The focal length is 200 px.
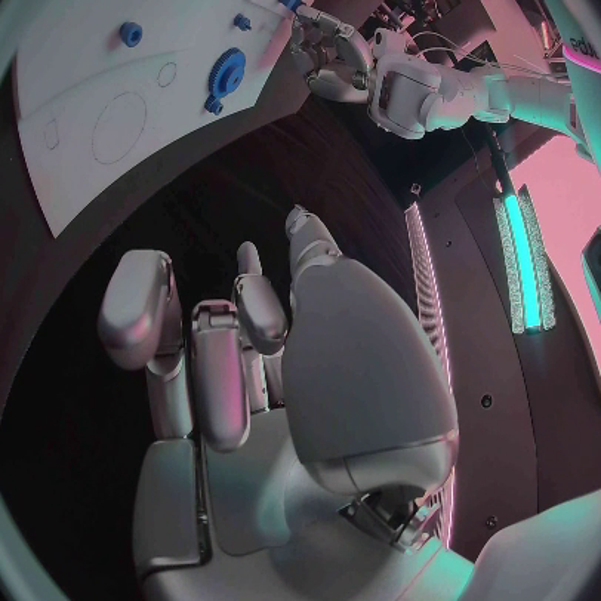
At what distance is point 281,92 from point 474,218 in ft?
6.951

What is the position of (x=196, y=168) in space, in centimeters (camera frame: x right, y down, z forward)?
(-22.0, -22.0, 34.9)

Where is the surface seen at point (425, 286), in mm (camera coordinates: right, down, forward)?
(1177, -98, 1664)

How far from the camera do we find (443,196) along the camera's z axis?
2004 mm

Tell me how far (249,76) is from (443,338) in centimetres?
169.3

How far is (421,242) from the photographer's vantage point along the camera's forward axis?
1983mm

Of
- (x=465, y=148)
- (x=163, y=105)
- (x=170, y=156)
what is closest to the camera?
(x=163, y=105)

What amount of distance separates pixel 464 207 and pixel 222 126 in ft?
7.959

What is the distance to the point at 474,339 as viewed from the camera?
1.099m

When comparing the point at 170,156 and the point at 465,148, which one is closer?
the point at 170,156

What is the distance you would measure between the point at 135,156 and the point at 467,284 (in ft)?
6.415

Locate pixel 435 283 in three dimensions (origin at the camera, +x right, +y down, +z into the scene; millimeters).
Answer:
(1252, -116, 1597)

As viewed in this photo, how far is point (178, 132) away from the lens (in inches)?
7.91

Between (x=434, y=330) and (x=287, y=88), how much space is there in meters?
1.627

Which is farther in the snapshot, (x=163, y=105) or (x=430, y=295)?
(x=430, y=295)

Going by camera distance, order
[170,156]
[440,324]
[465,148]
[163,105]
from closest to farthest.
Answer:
[163,105] → [170,156] → [440,324] → [465,148]

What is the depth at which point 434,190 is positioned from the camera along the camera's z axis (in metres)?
2.189

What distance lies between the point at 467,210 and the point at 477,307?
3.342 feet

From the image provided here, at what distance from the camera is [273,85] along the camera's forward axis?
1.150 feet

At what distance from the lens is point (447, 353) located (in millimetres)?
1232

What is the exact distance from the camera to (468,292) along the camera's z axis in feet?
4.207

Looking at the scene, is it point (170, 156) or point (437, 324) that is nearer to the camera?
point (170, 156)

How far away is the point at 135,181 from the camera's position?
193 millimetres
